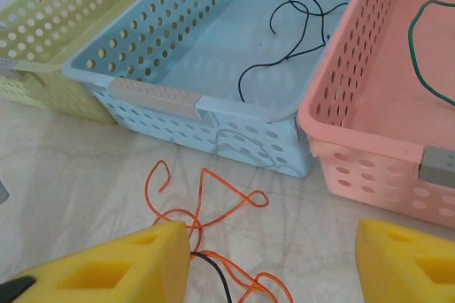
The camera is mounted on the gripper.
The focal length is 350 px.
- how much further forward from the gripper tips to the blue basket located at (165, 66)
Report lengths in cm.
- 28.6 cm.
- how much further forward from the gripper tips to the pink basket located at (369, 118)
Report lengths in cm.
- 17.7 cm.
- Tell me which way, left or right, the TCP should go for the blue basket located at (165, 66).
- Left.
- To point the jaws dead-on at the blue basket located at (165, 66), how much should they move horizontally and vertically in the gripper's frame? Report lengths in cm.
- 11.1 cm left, 5.3 cm down.
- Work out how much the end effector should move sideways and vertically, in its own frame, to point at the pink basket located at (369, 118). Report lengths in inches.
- 3.2 in right, 2.3 in down.
